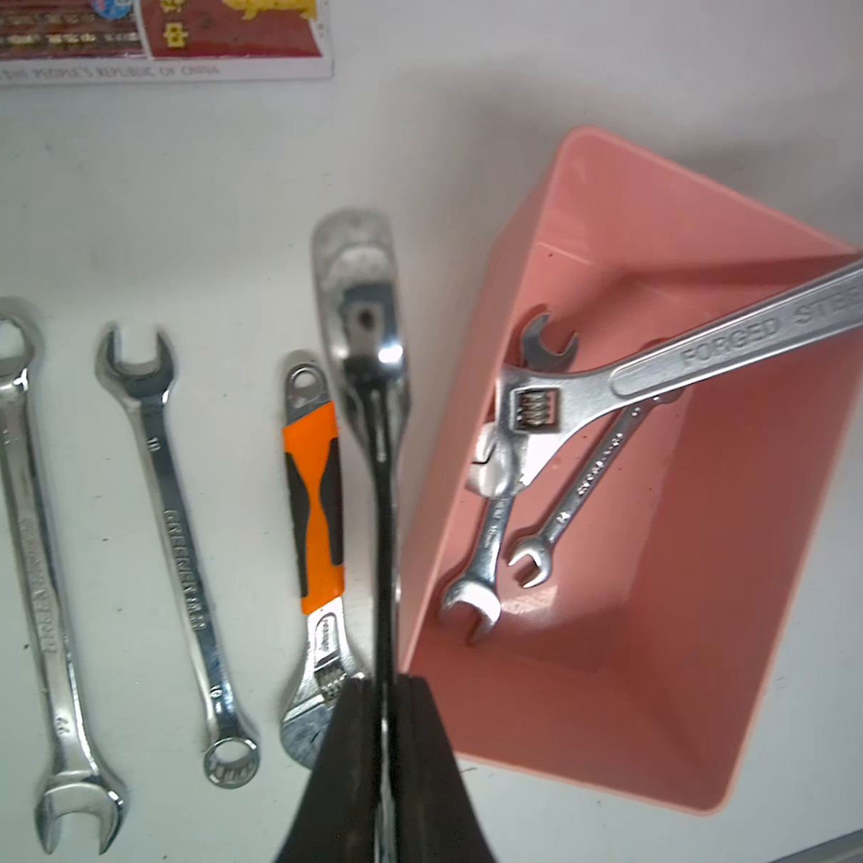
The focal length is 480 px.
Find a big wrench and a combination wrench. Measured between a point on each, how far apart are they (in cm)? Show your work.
Big wrench: at (80, 783), depth ≈ 25.2 cm
Combination wrench: at (469, 591), depth ≈ 26.9 cm
Offset in the image plane ≈ 22.4 cm
Depth offset = 26.9 - 25.2 = 1.7 cm
Distance = √(offset in the image plane² + depth offset²) = √(22.4² + 1.7²) = 22.5 cm
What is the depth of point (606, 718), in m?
0.247
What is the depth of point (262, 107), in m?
0.244
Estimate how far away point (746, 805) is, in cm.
30.8
